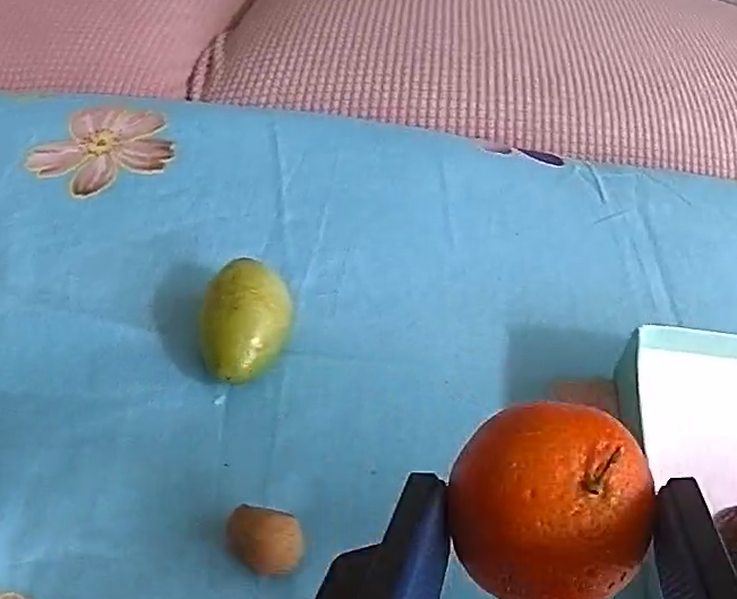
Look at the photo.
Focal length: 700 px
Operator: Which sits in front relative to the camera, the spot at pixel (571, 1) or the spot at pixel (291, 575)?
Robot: spot at pixel (291, 575)
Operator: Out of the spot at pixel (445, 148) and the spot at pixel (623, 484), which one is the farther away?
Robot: spot at pixel (445, 148)
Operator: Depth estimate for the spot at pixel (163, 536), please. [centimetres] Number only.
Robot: 22.1
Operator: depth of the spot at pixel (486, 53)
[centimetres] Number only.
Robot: 48.7
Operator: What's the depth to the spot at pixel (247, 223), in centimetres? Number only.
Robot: 33.1
